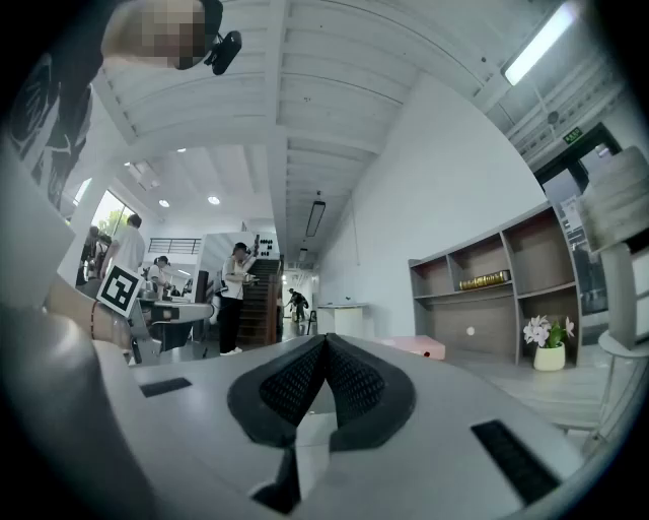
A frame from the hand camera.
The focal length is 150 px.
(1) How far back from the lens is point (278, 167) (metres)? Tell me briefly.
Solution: About 1.77 m from the camera.
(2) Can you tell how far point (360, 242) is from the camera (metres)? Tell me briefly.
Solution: It's about 2.12 m away.
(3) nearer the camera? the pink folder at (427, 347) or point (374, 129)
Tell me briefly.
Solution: The pink folder at (427, 347) is closer to the camera.
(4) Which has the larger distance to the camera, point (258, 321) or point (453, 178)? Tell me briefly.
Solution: point (258, 321)
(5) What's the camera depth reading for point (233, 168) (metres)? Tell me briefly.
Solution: Estimated at 2.34 m.
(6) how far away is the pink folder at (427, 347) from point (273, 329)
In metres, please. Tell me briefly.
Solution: Looks like 2.48 m.
